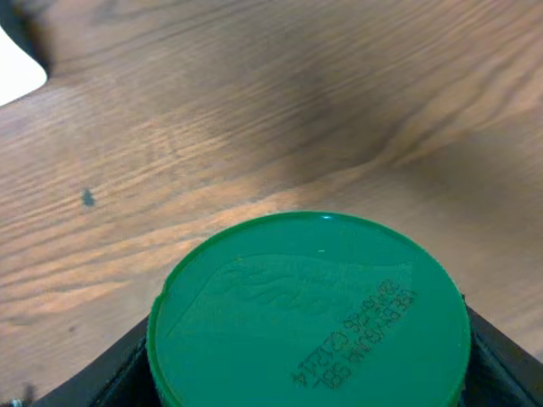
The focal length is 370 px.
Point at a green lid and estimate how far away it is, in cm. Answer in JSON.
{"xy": [309, 314], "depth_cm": 7.1}
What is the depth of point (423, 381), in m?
0.062
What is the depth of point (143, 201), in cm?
31.7
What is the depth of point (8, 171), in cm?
32.6
